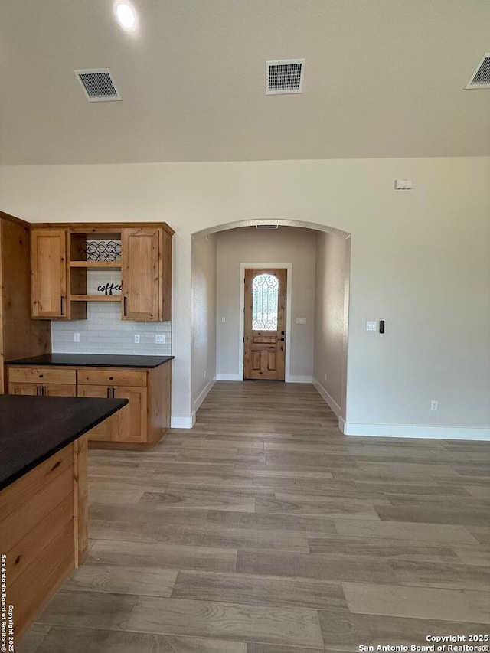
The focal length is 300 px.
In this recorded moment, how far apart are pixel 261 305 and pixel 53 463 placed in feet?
17.2

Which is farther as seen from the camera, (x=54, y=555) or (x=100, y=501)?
(x=100, y=501)

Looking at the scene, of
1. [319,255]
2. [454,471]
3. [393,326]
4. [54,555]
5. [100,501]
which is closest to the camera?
[54,555]

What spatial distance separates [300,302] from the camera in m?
6.26

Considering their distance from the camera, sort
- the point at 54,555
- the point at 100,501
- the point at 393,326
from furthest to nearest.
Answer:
the point at 393,326
the point at 100,501
the point at 54,555

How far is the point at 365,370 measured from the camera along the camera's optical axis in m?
3.52

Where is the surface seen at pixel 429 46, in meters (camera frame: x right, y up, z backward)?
(1.47, 2.23, -2.36)

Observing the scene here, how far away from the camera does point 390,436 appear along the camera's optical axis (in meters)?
3.50

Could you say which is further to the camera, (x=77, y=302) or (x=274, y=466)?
(x=77, y=302)

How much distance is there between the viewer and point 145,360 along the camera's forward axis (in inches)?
130

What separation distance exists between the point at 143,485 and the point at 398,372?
2956 mm

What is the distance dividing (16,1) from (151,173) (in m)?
1.58

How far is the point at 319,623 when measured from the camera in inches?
54.0

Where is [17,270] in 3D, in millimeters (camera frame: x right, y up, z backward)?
(-2411, 594, -3141)

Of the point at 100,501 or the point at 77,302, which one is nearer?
the point at 100,501

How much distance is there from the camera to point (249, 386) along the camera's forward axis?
589 centimetres

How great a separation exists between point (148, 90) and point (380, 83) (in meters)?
2.10

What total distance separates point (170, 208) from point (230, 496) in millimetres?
3116

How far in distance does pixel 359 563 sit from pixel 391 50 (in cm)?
370

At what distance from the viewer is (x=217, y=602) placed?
4.81ft

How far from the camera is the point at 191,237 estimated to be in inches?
141

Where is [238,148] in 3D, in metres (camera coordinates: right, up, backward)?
(-0.07, 1.98, -3.29)

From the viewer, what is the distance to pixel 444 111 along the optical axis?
2857 mm
